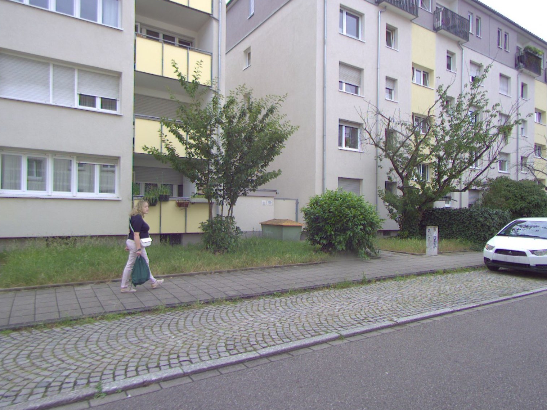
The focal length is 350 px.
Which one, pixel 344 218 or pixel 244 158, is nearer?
pixel 244 158

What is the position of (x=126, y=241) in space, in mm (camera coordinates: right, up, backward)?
(-2537, -612, -5982)

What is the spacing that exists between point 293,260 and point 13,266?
6415 mm

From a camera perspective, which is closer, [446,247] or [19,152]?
[19,152]

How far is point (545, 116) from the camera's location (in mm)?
31691

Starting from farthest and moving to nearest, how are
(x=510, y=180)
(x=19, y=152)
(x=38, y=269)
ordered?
1. (x=510, y=180)
2. (x=19, y=152)
3. (x=38, y=269)

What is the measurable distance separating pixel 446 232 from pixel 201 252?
11.7 metres

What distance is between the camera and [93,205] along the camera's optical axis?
1130 centimetres

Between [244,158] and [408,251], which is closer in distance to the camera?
[244,158]

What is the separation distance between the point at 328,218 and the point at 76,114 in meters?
8.57

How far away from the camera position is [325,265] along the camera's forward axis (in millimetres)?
9390

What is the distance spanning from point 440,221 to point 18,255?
627 inches

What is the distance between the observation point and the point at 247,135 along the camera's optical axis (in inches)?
412

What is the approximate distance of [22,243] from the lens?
27.4 ft

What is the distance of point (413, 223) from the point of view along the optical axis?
55.0 ft

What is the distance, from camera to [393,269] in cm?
899

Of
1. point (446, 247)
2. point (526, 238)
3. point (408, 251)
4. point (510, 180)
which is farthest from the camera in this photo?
point (510, 180)

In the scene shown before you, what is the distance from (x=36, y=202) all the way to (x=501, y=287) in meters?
12.5

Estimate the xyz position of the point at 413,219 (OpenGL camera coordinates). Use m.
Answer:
(6.41, -0.64, -16.80)

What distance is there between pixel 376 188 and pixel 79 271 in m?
14.4

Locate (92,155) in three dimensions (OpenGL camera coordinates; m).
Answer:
(-6.08, 1.61, -11.57)

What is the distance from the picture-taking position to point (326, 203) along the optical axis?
36.2 ft

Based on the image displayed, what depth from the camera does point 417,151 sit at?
18.6m
